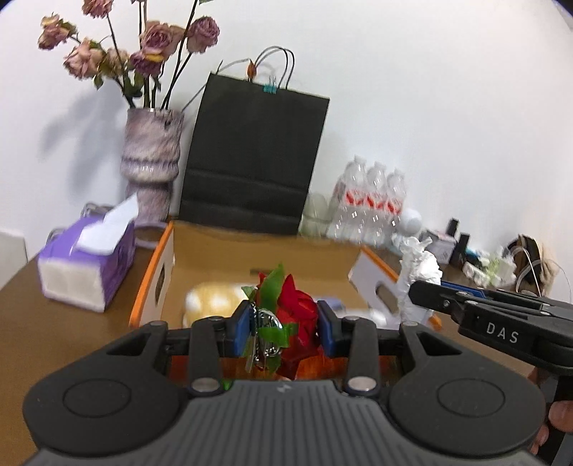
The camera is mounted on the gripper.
Can you measure the red artificial rose at (299, 317) to the black paper bag at (254, 161)? Answer: 0.432 metres
Can you measure the purple tissue box at (90, 265) to the spot at (328, 189)? Answer: 0.576 metres
Can you measure the spot at (381, 56) to the spot at (266, 25)? Answer: 0.308 metres
Can you measure the spot at (370, 351) to the spot at (504, 203)? Answer: 1.158 metres
Can you measure the spot at (190, 269) to the spot at (437, 183)? Answer: 0.738 metres
By what amount is the purple tissue box at (90, 265) deeper than the red artificial rose at (299, 317)? Answer: 0.103 metres
depth of the black paper bag at (254, 161) Answer: 0.512 metres
